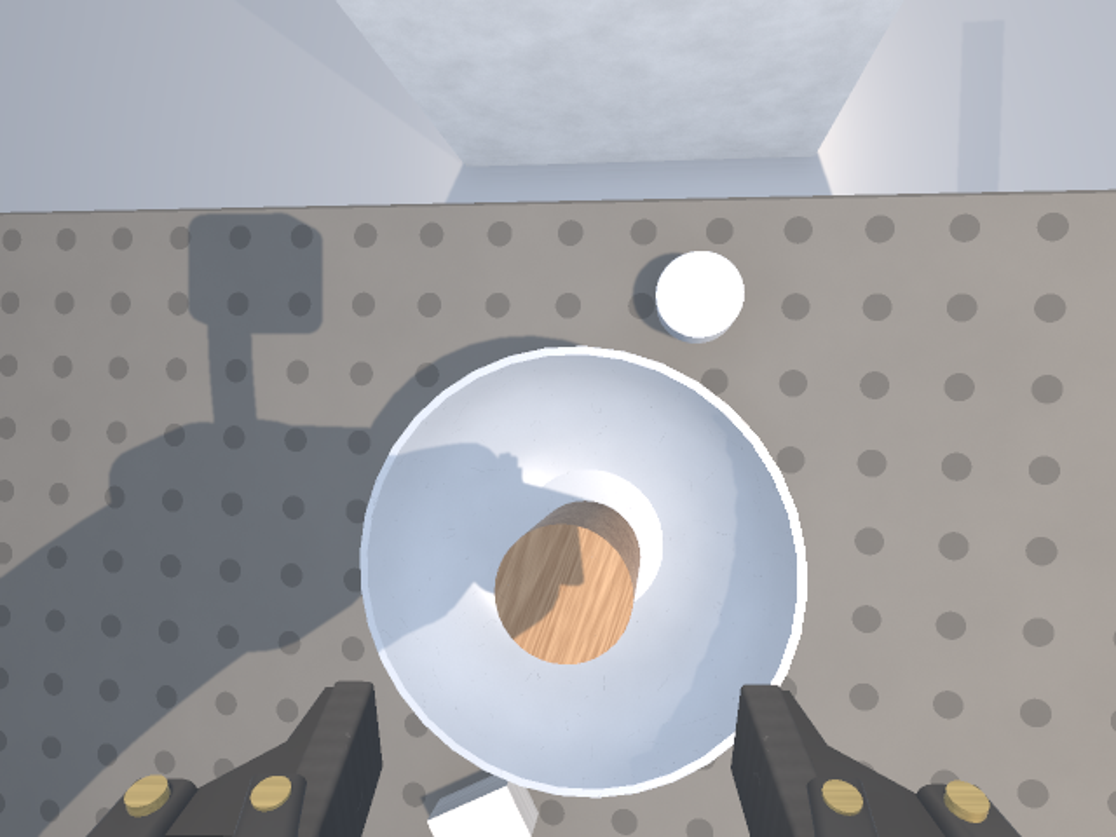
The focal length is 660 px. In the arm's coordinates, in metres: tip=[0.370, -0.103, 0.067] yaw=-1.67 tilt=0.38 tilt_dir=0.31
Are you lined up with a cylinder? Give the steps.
Cylinder: at (569, 583)
Where the gripper would land: (616, 556)
Gap right in the image ≈ -0.016 m
Gap up in the image ≈ -0.010 m
Image right, in the arm's axes = (cos(yaw), sin(yaw)) = (cos(-1.67), sin(-1.67)) = (-0.099, -0.995)
Image up, in the arm's axes = (-sin(yaw), cos(yaw)) = (0.995, -0.099)
Move = gap right × image right + gap up × image up = -0.016 × (-0.099, -0.995) + (-0.010) × (0.995, -0.099) = (-0.008, 0.017) m
New position = tip + move = (0.370, -0.103) + (-0.008, 0.017) = (0.362, -0.086) m
Distance to move = √((-0.008)² + 0.017²) = 0.019 m
Lined up (within 0.02 m)? 0.019 < 0.02, so yes
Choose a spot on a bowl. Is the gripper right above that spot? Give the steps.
Bowl: at (689, 583)
Where the gripper would land: (616, 556)
Gap right in the image ≈ 0.027 m
Gap up in the image ≈ -0.023 m
Image right, in the arm's axes = (cos(yaw), sin(yaw)) = (cos(-1.67), sin(-1.67)) = (-0.099, -0.995)
Image up, in the arm's axes = (-sin(yaw), cos(yaw)) = (0.995, -0.099)
Move = gap right × image right + gap up × image up = 0.027 × (-0.099, -0.995) + (-0.023) × (0.995, -0.099) = (-0.026, -0.025) m
New position = tip + move = (0.370, -0.103) + (-0.026, -0.025) = (0.344, -0.128) m
Distance to move = √((-0.026)² + (-0.025)²) = 0.036 m
Lined up (within 0.02 m)? 0.036 ≥ 0.02, so no
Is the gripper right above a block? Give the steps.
Block: at (485, 811)
Where the gripper would land: (616, 556)
Gap right in the image ≈ -0.061 m
Gap up in the image ≈ -0.126 m
Image right, in the arm's axes = (cos(yaw), sin(yaw)) = (cos(-1.67), sin(-1.67)) = (-0.099, -0.995)
Image up, in the arm's axes = (-sin(yaw), cos(yaw)) = (0.995, -0.099)
Move = gap right × image right + gap up × image up = -0.061 × (-0.099, -0.995) + (-0.126) × (0.995, -0.099) = (-0.119, 0.073) m
New position = tip + move = (0.370, -0.103) + (-0.119, 0.073) = (0.251, -0.030) m
Distance to move = √((-0.119)² + 0.073²) = 0.140 m
Lined up (within 0.02 m)? 0.140 ≥ 0.02, so no
